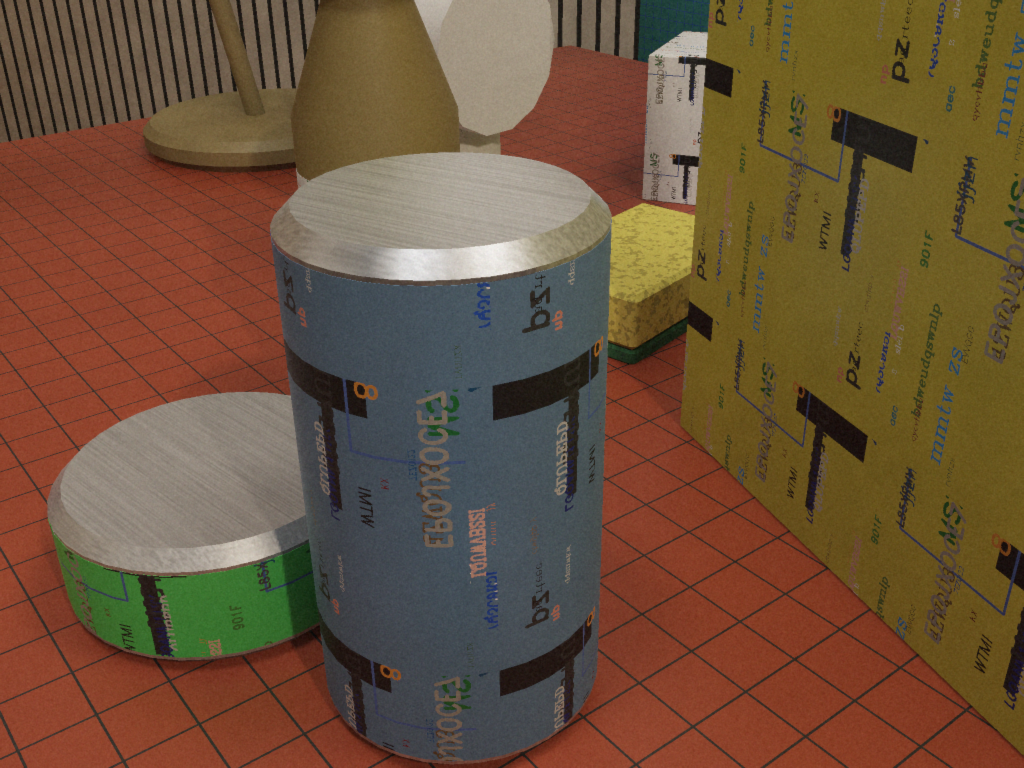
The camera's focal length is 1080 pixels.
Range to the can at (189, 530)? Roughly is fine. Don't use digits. ten inches
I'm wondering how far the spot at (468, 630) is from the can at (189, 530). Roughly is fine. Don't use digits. three inches
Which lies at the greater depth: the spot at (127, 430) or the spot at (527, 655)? the spot at (127, 430)
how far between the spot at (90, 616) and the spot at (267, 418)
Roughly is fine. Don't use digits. three inches
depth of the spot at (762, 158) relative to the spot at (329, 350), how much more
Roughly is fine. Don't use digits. four inches
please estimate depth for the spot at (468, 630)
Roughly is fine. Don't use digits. nine inches
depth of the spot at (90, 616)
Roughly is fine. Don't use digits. eleven inches
